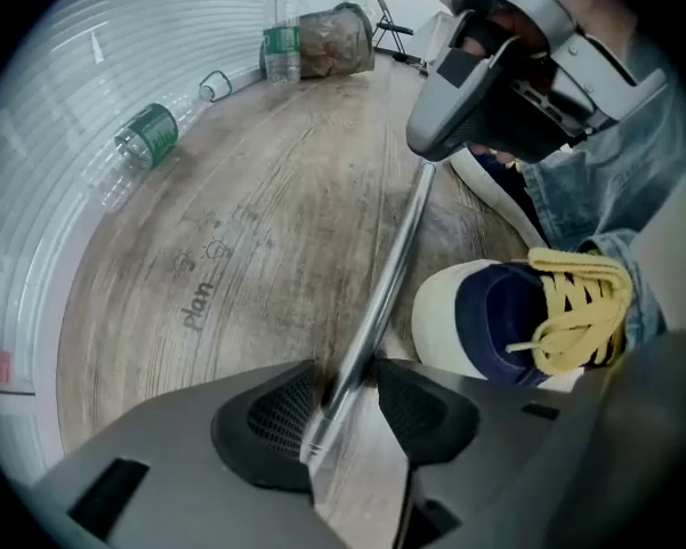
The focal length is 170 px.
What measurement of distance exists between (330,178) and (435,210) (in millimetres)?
117

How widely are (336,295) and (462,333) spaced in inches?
3.31

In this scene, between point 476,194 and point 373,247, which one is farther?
point 476,194

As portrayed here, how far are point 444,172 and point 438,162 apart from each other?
0.026 m

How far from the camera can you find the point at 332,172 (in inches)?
6.71

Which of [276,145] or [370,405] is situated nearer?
[370,405]

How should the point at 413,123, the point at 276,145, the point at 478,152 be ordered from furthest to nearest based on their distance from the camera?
the point at 276,145 → the point at 478,152 → the point at 413,123

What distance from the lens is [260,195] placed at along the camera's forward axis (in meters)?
0.150

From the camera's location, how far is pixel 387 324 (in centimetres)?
11.9

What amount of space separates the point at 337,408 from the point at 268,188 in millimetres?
194

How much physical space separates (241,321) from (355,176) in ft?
0.573

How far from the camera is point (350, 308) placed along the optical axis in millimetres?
119

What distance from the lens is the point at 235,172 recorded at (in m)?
0.161

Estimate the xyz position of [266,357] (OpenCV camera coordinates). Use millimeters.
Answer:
(-50, 54, 101)

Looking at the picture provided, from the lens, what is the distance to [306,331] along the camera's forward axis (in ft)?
0.361

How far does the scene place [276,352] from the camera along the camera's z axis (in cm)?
10.3

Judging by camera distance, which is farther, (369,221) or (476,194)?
(476,194)

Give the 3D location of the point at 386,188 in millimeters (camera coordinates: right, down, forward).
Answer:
(46, -91, 169)

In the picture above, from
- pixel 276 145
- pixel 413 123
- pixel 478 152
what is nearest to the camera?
pixel 413 123

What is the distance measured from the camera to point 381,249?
0.460ft

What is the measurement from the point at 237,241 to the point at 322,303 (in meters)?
0.088

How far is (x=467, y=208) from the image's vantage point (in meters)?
0.178

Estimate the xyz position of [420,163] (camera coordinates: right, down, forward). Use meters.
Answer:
(0.105, -0.151, 0.200)
